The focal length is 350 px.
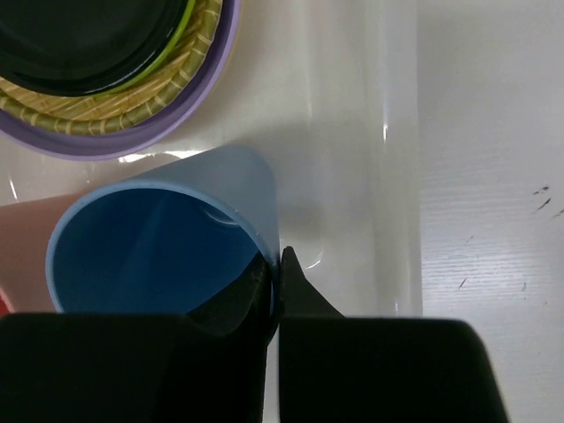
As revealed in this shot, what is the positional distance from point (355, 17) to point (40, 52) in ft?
0.620

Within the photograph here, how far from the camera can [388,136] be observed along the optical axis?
0.243 meters

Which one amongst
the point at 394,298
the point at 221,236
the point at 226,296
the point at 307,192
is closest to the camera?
the point at 226,296

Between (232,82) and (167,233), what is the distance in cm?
11.3

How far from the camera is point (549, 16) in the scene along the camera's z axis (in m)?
0.214

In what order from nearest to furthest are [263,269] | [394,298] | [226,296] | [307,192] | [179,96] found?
[226,296], [263,269], [179,96], [307,192], [394,298]

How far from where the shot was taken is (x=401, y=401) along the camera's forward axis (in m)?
0.029

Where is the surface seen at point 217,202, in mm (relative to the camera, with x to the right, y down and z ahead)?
(-21, -3, 113)

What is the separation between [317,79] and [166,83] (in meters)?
0.097

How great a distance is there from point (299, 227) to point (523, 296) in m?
0.185

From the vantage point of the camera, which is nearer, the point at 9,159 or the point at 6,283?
the point at 6,283

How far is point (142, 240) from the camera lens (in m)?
0.178

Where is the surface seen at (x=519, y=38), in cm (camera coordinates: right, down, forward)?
(15.4, -11.2, 21.9)

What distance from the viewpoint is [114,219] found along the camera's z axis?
15.4cm

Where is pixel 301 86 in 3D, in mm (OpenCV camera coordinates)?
(13, -85, 236)

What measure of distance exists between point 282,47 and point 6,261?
19.3 cm

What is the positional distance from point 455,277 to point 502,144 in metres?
0.104

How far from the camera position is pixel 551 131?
0.233 m

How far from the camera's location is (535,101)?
0.749 ft

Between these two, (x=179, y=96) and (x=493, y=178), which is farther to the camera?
(x=493, y=178)

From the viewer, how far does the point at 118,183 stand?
0.117 metres

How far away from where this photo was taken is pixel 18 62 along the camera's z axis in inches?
7.77

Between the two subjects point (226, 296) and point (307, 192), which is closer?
point (226, 296)
